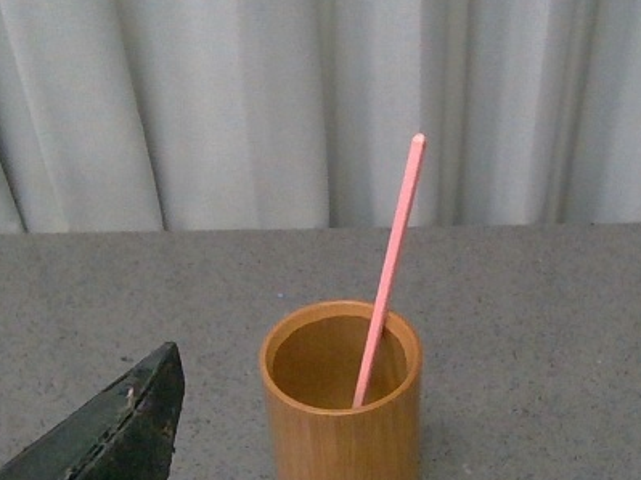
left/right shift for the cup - 2.5 centimetres to the left
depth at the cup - 29.9 centimetres
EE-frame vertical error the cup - 18.0 centimetres down
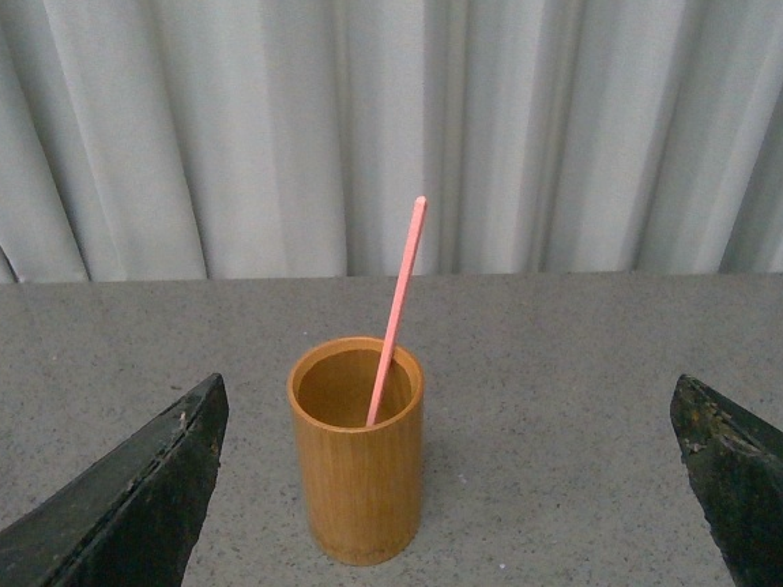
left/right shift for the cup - 2.7 centimetres to the left
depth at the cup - 30.2 centimetres
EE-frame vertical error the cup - 18.1 centimetres down
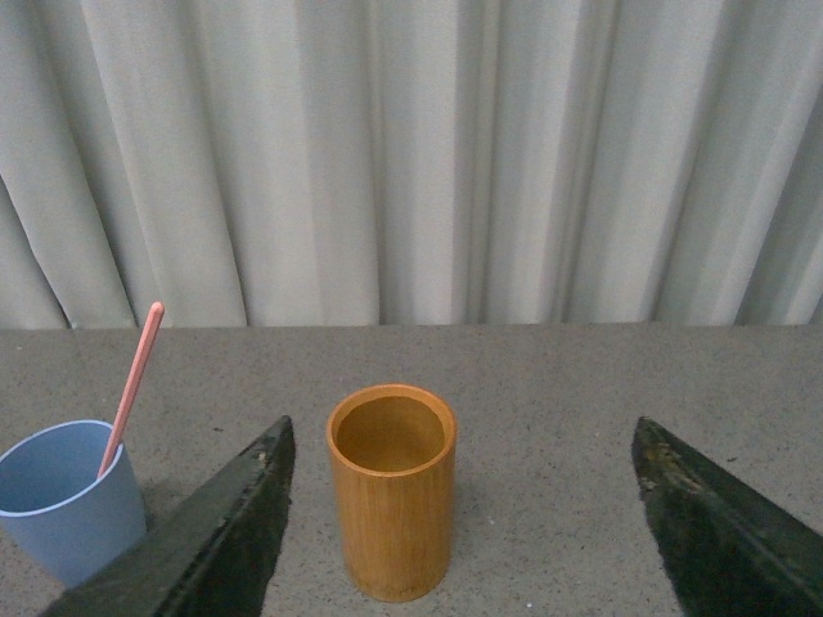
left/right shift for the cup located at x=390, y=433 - 2.4 centimetres to the left
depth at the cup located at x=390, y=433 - 35.8 centimetres
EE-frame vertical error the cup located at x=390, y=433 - 18.2 centimetres down
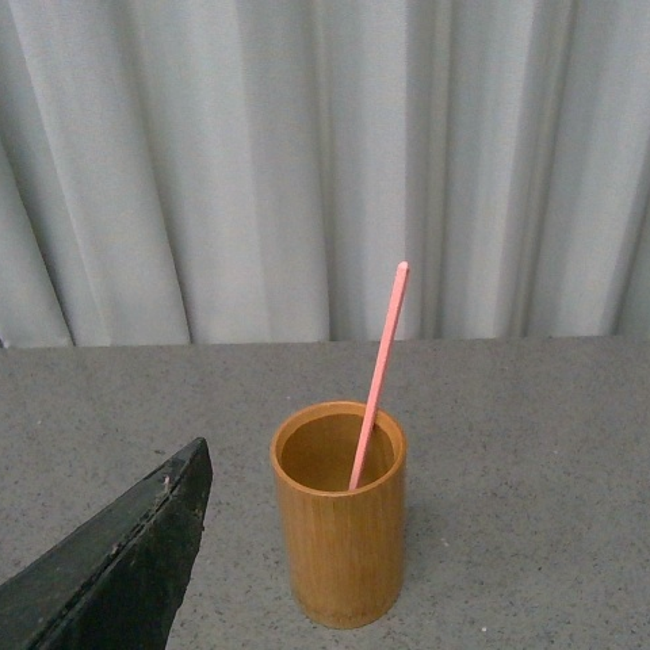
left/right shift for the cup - 2.8 centimetres to the left
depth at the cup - 30.1 centimetres
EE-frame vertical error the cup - 17.8 centimetres down
